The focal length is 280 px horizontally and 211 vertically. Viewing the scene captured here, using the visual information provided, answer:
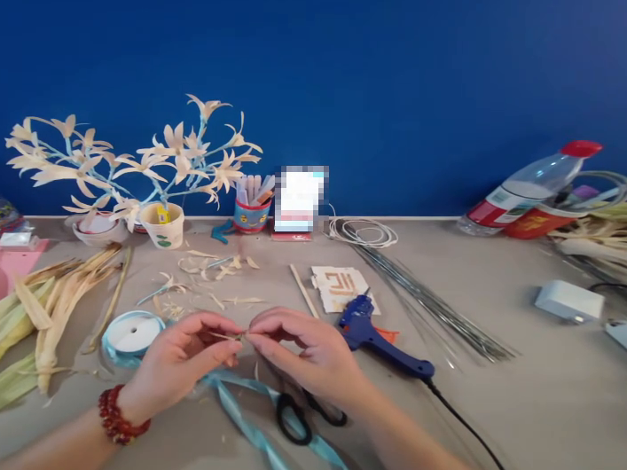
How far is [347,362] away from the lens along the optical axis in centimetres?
27.0

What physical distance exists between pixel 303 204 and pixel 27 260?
20.08 inches

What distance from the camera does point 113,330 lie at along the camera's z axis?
300 millimetres

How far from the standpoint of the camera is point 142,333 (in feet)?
1.032

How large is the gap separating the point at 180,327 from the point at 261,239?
0.993 ft

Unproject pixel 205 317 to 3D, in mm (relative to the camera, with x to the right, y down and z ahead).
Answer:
(-101, 107, 255)

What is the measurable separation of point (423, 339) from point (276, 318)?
0.841 ft

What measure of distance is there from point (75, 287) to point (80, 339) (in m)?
0.094

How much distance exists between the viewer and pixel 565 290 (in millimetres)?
556

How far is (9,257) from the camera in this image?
0.342 metres

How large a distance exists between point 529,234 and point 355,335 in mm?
456

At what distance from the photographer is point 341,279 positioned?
0.492 meters

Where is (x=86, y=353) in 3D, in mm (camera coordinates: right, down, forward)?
(-281, 208, 288)

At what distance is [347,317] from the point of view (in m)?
0.421

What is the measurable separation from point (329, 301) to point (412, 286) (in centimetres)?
14.2

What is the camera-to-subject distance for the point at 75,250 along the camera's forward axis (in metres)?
0.393

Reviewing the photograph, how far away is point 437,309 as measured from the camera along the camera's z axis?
500mm

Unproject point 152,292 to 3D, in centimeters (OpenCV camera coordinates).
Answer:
(-23.9, 12.0, 37.5)
